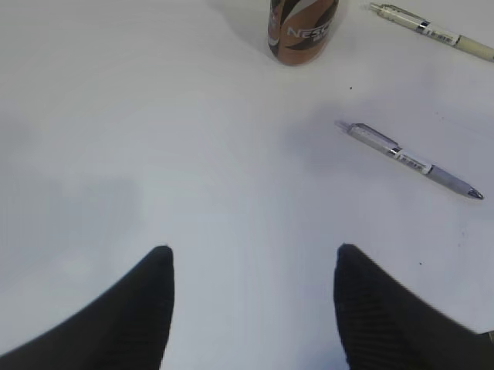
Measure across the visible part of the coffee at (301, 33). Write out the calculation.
True span ≈ 5.6 cm
Edge pixels: (268, 33), (329, 33)
Span in the image = 329 - 268 = 61 px
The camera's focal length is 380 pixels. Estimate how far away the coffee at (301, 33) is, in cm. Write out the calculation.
Distance from the camera = focal length × true span / span in the image = 380 × 5.6 / 61 = 34.9 cm
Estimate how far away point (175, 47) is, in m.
0.39
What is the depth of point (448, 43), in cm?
38.8
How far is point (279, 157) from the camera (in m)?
0.37
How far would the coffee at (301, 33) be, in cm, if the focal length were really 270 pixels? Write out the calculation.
Distance from the camera = focal length × true span / span in the image = 270 × 5.6 / 61 = 24.8 cm
